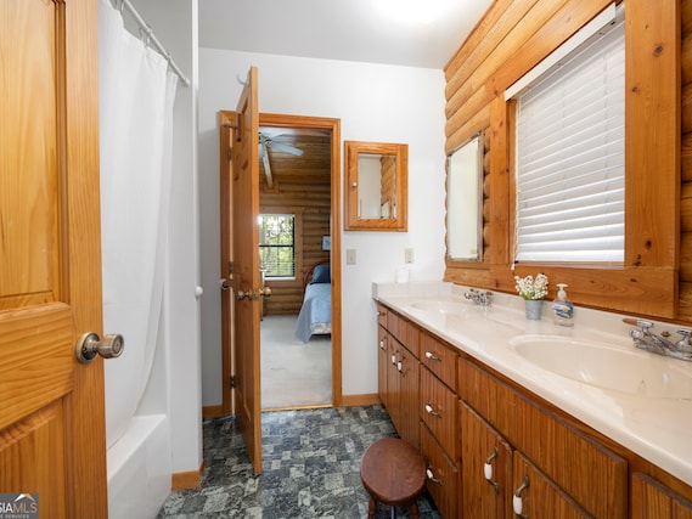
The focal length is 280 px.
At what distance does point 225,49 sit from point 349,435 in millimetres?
2841

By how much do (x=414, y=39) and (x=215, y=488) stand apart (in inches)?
117

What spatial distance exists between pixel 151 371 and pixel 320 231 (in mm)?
4746

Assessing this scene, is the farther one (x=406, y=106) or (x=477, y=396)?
(x=406, y=106)

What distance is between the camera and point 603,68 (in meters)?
1.12

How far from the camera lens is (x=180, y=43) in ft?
4.77

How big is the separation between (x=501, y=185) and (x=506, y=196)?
0.25 ft

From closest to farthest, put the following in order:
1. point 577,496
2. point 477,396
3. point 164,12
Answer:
point 577,496 → point 477,396 → point 164,12

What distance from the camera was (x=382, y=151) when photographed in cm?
223

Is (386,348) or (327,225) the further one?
(327,225)

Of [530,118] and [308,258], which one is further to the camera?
[308,258]

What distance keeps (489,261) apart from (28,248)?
1.93 meters

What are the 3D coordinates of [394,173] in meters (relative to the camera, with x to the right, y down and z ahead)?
(0.39, -0.69, 2.27)

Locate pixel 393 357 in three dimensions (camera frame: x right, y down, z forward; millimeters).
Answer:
(308, 634, 1823)

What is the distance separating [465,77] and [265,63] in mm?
1462

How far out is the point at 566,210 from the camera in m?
1.31

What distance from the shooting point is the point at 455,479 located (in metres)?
1.06

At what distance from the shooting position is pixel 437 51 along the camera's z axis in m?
2.10

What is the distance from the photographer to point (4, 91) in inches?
19.8

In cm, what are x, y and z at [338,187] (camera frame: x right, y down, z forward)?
(-5, -55, 219)

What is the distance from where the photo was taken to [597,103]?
115 centimetres

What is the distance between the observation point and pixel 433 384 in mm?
1250

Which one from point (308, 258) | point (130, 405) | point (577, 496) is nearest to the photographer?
point (577, 496)
